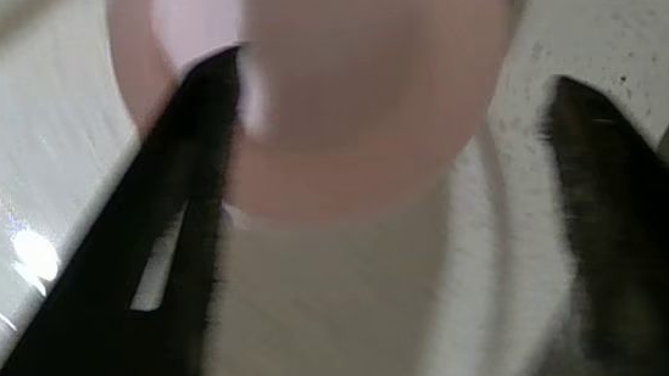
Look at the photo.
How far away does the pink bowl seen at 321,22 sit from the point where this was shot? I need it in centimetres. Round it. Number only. 28
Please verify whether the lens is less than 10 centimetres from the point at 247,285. no
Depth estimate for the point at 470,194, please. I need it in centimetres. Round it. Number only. 31
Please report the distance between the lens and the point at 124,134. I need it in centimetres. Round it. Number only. 28
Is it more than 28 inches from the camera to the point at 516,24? no
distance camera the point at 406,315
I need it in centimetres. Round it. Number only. 32
